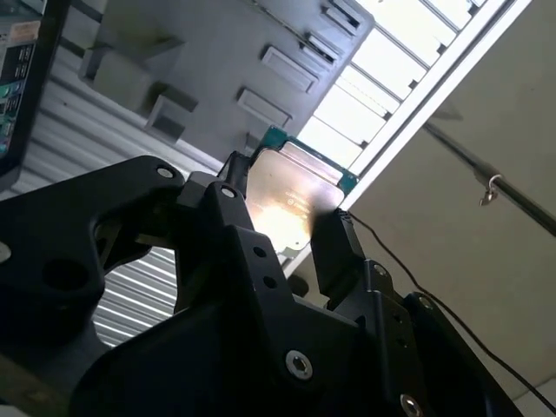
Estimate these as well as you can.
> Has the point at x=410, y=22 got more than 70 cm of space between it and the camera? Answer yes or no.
no
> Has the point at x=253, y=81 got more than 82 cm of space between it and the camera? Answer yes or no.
no
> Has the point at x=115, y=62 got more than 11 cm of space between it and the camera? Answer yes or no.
yes
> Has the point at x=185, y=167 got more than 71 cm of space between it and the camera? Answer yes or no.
no
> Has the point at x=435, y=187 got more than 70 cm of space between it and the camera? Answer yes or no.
yes
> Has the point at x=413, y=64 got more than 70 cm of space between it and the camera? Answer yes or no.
no
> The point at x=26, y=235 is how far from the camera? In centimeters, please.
6.3 cm
